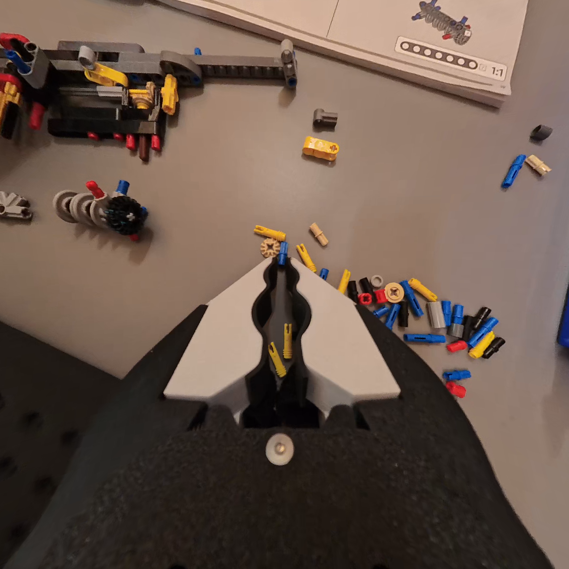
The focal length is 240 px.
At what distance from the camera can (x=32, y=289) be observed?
0.484 ft

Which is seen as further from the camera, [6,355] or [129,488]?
[6,355]

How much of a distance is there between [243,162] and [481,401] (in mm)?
216

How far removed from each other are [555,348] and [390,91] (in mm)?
204

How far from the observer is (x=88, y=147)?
6.23 inches

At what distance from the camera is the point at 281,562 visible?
0.120ft

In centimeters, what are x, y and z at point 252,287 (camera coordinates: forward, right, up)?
(10.5, -1.4, -0.2)

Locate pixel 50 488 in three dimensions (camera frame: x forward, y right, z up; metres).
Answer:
(0.118, -0.115, -0.101)

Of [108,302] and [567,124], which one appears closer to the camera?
[108,302]

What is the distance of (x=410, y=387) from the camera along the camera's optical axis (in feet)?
0.21

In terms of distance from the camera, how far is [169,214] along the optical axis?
0.510ft

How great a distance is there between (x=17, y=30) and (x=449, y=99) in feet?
1.00

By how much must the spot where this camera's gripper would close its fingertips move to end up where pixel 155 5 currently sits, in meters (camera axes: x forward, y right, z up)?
(0.018, -0.091, 0.184)

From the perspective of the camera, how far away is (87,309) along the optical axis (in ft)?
0.48

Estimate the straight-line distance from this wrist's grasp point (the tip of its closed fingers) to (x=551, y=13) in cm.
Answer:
27.7

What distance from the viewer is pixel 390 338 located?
0.08m

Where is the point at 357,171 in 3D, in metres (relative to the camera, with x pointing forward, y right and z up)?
(0.163, 0.050, 0.077)

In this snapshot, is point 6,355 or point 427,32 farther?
point 427,32

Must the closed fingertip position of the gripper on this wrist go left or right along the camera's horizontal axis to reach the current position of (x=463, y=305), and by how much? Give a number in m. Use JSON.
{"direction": "right", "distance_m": 0.117}

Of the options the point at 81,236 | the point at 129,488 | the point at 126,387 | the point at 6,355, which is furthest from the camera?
the point at 81,236

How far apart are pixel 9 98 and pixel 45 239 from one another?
0.292ft

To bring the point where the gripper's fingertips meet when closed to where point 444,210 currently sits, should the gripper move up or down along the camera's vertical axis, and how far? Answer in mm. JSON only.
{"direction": "up", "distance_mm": 35}

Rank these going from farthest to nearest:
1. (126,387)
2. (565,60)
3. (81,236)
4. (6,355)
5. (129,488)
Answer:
1. (565,60)
2. (81,236)
3. (6,355)
4. (126,387)
5. (129,488)

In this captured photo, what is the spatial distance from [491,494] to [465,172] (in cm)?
18.7

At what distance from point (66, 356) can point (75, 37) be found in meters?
0.22

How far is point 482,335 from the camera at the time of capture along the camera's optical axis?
14.8 centimetres

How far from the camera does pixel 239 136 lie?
16.3cm
